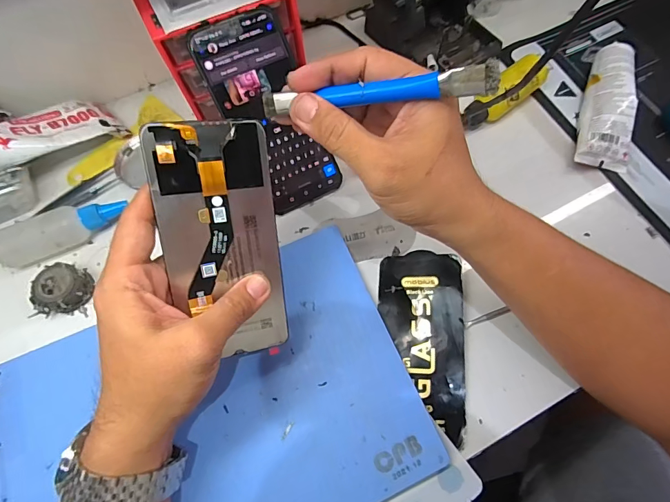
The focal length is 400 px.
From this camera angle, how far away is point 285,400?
1.061ft

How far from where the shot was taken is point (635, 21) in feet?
1.513

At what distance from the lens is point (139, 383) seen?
0.752ft

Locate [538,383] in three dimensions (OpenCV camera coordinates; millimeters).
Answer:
(169, 110, 320)

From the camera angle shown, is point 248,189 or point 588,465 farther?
point 588,465

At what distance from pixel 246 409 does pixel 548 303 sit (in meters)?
0.239

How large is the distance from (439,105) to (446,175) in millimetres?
39

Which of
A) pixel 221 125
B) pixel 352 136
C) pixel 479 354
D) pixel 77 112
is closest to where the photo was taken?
pixel 352 136

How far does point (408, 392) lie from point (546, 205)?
0.239 meters

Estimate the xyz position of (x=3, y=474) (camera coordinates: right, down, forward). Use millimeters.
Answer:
(-244, 166, 323)

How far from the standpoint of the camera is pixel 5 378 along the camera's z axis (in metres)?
0.354

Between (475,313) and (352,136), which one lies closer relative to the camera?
(352,136)

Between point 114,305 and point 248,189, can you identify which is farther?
point 248,189

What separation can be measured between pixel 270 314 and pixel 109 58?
0.337 metres

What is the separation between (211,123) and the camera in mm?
252

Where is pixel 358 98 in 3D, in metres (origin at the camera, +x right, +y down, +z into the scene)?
(0.014, -0.088, 0.233)

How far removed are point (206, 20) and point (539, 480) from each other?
627mm

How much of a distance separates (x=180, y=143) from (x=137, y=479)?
19.5 cm

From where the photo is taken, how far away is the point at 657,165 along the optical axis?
0.382m

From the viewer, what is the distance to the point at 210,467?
0.311 meters

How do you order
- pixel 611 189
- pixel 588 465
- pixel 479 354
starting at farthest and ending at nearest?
pixel 588 465 → pixel 611 189 → pixel 479 354

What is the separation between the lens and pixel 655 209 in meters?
0.366

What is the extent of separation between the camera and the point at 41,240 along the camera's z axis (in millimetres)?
371
